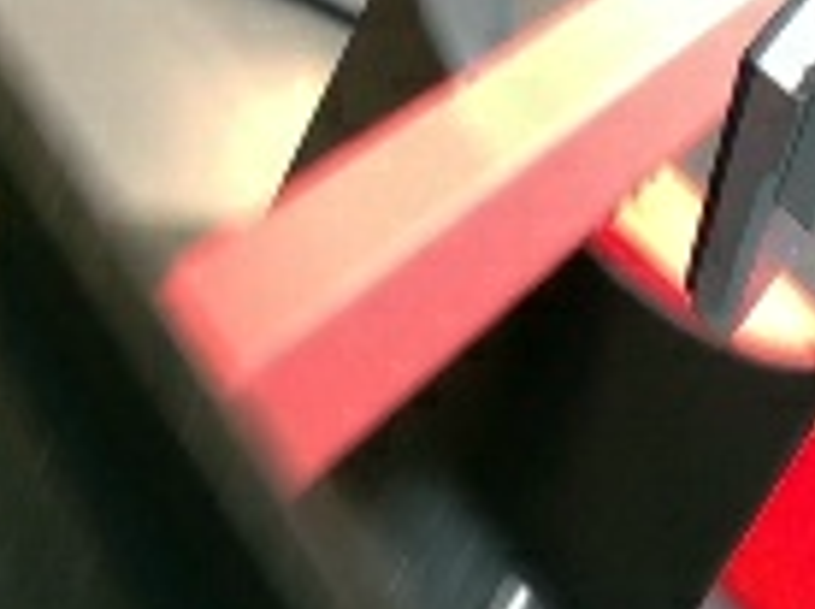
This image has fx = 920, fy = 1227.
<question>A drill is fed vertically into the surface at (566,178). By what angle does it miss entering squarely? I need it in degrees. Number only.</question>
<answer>67</answer>
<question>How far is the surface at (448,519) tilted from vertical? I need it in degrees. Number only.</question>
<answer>89</answer>
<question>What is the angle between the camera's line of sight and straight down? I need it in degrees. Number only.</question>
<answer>70</answer>
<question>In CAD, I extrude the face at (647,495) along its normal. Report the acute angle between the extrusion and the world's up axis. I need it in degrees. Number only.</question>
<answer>89</answer>
